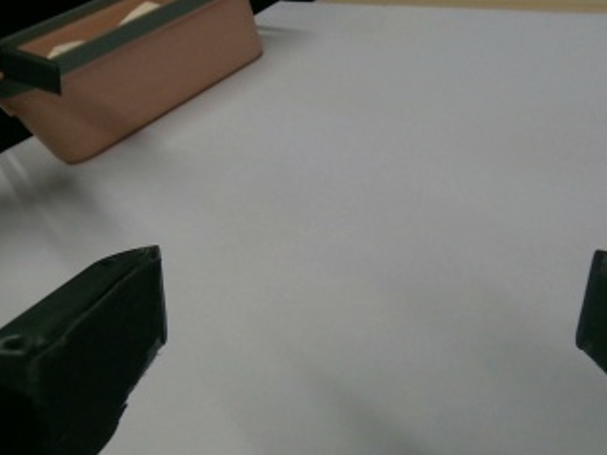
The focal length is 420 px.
Measured from the camera, the point at (x=257, y=424) is 17.5 centimetres away.
Out of the point at (x=232, y=179) and the bin near (x=158, y=61), closest to the camera is the point at (x=232, y=179).
Comparing the point at (x=462, y=242) and the point at (x=534, y=389), the more distant object is the point at (x=462, y=242).
The image puts the point at (x=308, y=409) at a depth of 17.3 centimetres.
Relative to the camera, the point at (x=423, y=308) sits at a depth of 18.9 centimetres.
In camera coordinates, the point at (x=337, y=325) has a depth of 19.7 centimetres.
A string stretched from the point at (x=423, y=308) to the bin near (x=158, y=61) would measure 35.3 centimetres.
